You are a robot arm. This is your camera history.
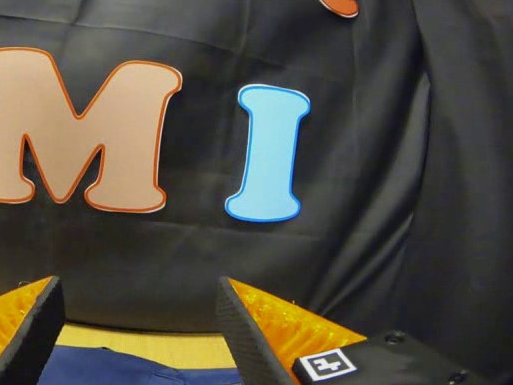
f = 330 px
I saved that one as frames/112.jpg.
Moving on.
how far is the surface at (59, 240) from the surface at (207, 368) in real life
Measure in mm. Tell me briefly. I get 407 millimetres.
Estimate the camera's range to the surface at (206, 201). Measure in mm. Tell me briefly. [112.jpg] Somewhere near 605 millimetres.
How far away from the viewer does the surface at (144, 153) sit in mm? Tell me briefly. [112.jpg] Maybe 533 millimetres.
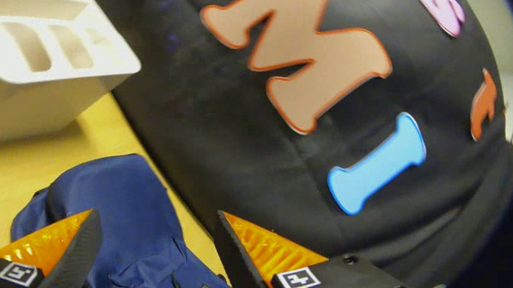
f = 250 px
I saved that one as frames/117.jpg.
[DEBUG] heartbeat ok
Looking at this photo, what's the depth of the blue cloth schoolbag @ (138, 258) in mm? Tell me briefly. About 301 millimetres from the camera.
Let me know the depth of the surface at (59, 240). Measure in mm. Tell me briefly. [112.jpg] About 509 millimetres from the camera.
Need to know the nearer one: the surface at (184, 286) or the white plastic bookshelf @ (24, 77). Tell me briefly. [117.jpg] the white plastic bookshelf @ (24, 77)
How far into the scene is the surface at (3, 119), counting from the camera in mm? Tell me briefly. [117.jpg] It's roughly 169 millimetres from the lens.
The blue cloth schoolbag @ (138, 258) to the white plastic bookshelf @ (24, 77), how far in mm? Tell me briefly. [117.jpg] About 322 millimetres.
